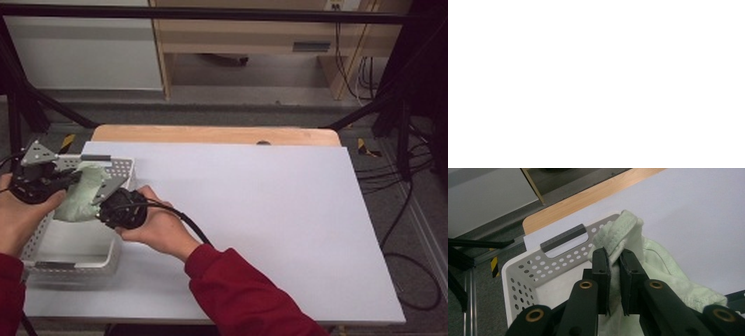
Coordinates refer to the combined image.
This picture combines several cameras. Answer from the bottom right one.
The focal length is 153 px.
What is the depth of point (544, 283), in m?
0.291
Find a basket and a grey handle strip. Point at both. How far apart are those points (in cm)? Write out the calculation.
Basket: pixel (519, 273), depth ≈ 24.6 cm
Grey handle strip: pixel (563, 236), depth ≈ 24.3 cm
Gap across the image ≈ 9.4 cm
Depth gap = 24.6 - 24.3 = 0.3 cm
Distance = sqrt(gap across the image^2 + depth gap^2) = sqrt(9.4^2 + 0.3^2) = 9.4 cm
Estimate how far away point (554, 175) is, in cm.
162.6
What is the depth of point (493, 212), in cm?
123.2
